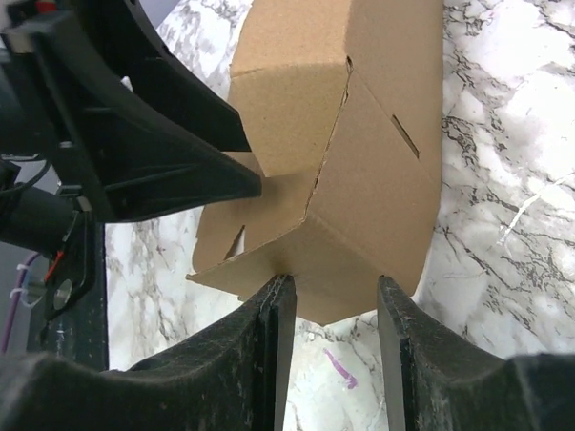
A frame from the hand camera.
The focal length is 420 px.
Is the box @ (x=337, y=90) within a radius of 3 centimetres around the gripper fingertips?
No.

